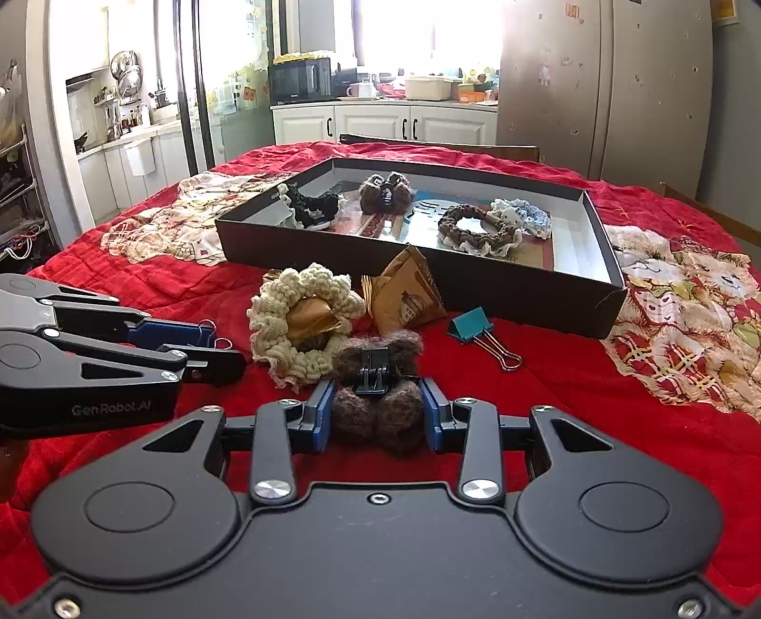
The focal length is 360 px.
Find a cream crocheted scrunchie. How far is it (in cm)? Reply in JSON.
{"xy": [294, 368], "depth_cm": 17.4}
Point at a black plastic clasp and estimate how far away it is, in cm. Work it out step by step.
Position in the image: (374, 377)
Edges: (358, 372), (389, 372)
Span in the image = 389 - 358 = 31 px
Physical span ≈ 1.3 cm
Distance from the camera = focal length × physical span / span in the image = 360 × 1.3 / 31 = 15.1 cm
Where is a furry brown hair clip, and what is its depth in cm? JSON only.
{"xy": [389, 420], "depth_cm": 12.6}
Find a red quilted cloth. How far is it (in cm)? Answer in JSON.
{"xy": [569, 373], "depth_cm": 18.3}
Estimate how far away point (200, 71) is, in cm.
142.6
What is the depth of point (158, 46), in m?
2.381
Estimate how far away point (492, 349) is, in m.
0.202
